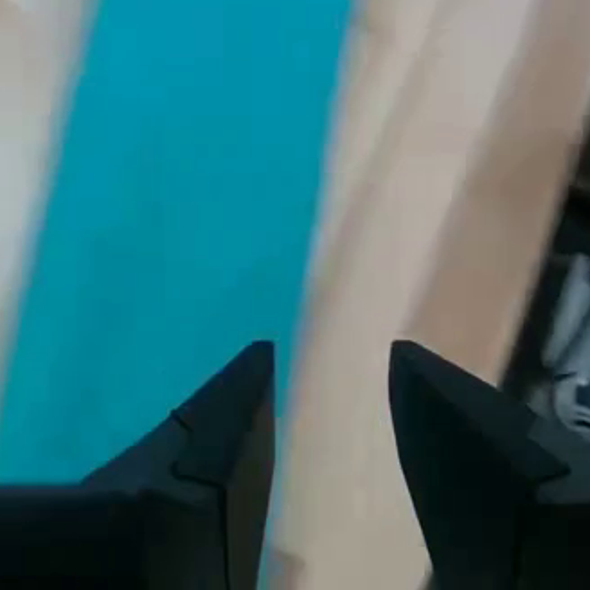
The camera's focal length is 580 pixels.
The forward offset of the teal cloth located at (x=169, y=259) from the gripper's fingertips along the tool axis is 12.4 cm.
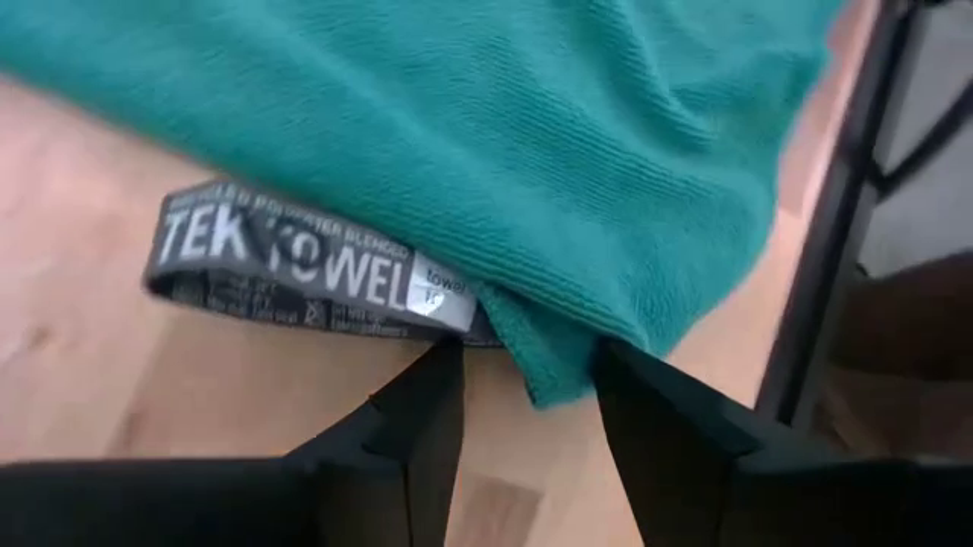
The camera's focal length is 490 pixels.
The forward offset of the teal cloth located at (x=545, y=135) from the gripper's fingertips along the tool axis is 2.1 cm.
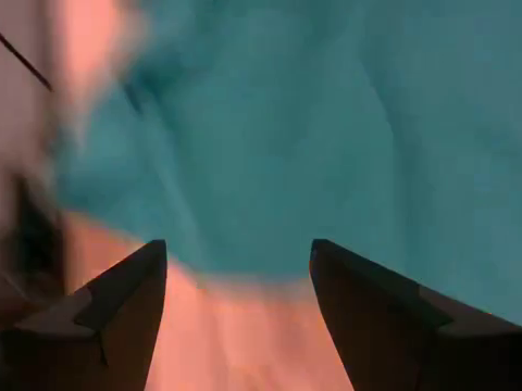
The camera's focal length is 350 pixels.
The forward offset of the teal cloth located at (x=345, y=121) from the gripper's fingertips along the tool axis is 12.7 cm.
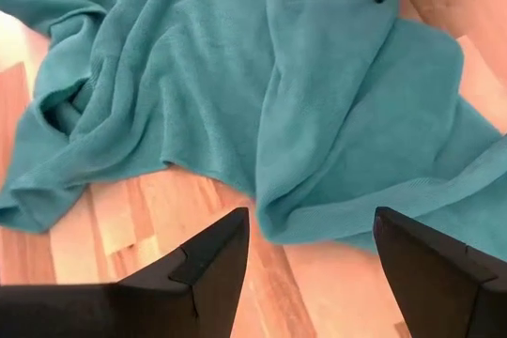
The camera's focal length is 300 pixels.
The forward offset of the teal cloth located at (x=287, y=95) from the gripper's fingertips along the tool axis is 13.5 cm.
